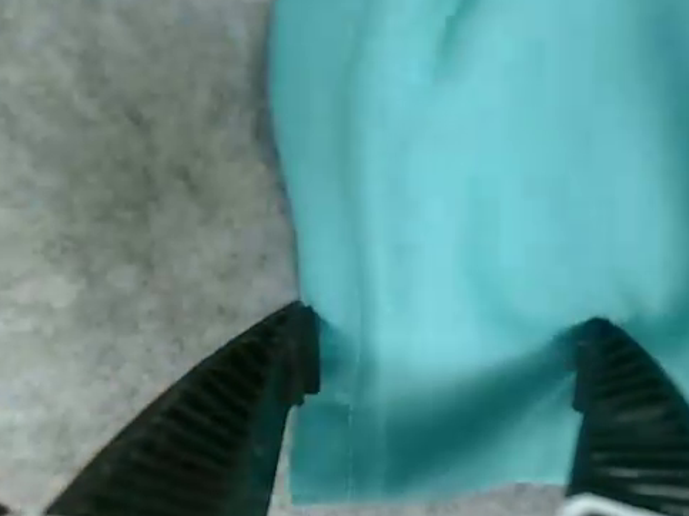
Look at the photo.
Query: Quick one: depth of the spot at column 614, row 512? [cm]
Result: 7.8
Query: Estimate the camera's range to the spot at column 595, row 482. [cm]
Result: 8.5
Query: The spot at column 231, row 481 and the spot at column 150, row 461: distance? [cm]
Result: 1.2
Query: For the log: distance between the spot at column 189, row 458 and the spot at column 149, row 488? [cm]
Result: 0.7
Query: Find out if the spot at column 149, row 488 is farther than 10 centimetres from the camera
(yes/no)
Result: No.
